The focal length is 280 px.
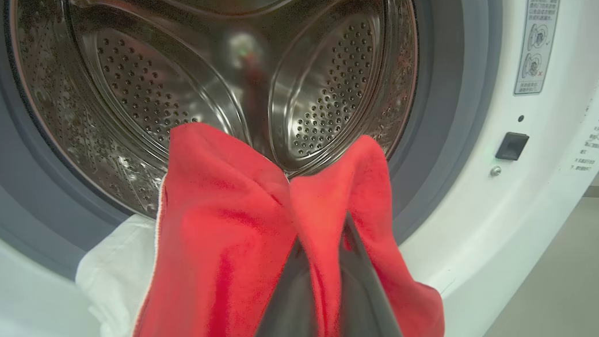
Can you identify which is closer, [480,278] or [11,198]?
[11,198]

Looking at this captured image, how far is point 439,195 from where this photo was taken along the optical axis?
0.702 feet

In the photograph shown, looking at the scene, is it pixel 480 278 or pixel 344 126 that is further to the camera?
pixel 344 126

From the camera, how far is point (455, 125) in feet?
0.61

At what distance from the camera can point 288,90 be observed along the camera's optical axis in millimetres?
484

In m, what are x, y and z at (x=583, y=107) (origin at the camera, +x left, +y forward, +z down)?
(-0.202, 0.176, -0.044)

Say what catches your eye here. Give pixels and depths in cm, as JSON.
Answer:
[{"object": "gasket", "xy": [454, 142], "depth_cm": 19.1}]

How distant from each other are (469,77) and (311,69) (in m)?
0.34

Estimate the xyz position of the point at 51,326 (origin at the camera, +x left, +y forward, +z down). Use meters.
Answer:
(0.192, 0.224, 0.123)

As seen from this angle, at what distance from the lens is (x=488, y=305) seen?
0.916 ft

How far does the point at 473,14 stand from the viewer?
5.92 inches

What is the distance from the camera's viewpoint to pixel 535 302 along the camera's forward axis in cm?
64.3

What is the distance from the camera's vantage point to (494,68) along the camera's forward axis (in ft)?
0.56

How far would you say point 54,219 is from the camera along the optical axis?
20.1 cm

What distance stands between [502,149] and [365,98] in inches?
13.51

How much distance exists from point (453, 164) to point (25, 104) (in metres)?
0.31

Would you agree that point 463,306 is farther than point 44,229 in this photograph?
Yes

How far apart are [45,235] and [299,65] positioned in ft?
1.27
